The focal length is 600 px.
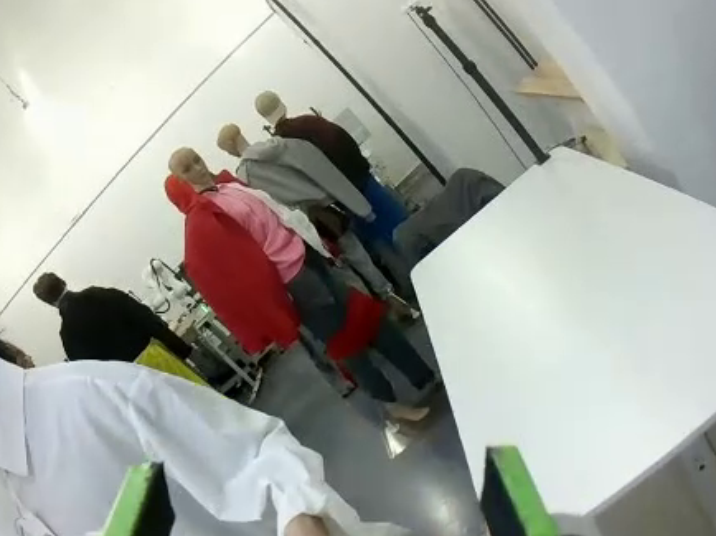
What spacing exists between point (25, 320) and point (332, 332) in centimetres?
382.5

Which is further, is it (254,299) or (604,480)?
(254,299)

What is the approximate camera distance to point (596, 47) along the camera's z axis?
119.7cm

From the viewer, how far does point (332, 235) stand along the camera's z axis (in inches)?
131.86

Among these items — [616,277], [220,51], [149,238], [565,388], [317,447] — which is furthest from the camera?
[149,238]

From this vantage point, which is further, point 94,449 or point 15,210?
point 15,210

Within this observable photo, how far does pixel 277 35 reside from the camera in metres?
4.550

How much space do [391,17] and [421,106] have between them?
615 millimetres

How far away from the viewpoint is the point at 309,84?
467.1 centimetres

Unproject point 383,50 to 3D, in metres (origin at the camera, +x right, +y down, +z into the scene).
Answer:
(0.183, -1.403, 3.667)

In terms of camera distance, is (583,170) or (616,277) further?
(583,170)

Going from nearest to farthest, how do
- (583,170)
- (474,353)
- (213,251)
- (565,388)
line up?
(565,388), (474,353), (583,170), (213,251)

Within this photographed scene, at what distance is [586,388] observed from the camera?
83.1cm

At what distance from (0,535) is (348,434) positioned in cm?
248.8

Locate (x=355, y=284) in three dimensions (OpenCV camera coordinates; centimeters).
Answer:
(-1.0, 7.6, 275.7)

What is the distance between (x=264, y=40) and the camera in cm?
454.3

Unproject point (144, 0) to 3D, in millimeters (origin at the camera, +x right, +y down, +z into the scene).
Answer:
(-1664, -2169, 4226)

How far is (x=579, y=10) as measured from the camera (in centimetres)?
116.9

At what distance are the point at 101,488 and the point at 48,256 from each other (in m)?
4.785

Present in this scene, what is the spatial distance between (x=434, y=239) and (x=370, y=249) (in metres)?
1.266

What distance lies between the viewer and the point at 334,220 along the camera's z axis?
11.470ft

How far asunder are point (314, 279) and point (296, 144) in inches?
46.02

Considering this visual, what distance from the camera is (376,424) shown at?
2948 millimetres
